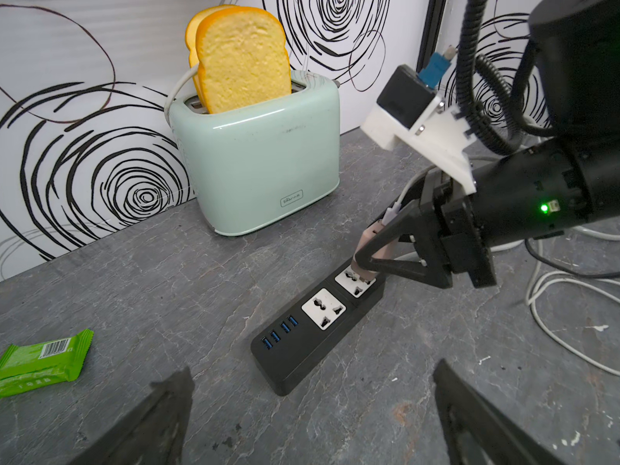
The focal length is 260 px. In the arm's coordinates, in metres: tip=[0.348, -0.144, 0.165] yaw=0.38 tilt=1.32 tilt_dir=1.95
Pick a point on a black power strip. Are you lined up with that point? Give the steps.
Black power strip: at (311, 325)
Spot straight below the gripper: below the image
Error right in the image ≈ -0.003 m
Error up in the image ≈ 0.097 m
Image right, in the arm's axes = (cos(yaw), sin(yaw)) = (cos(0.38), sin(0.38)) = (0.929, 0.371)
Image up, in the arm's axes = (-sin(yaw), cos(yaw)) = (-0.371, 0.929)
Move = error right × image right + error up × image up = -0.003 × (0.929, 0.371) + 0.097 × (-0.371, 0.929) = (-0.039, 0.089) m
New position = tip + move = (0.348, -0.144) + (-0.039, 0.089) = (0.309, -0.055) m
Length of the move = √((-0.039)² + 0.089²) = 0.097 m
Lined up (within 0.02 m)? 0.097 ≥ 0.02, so no
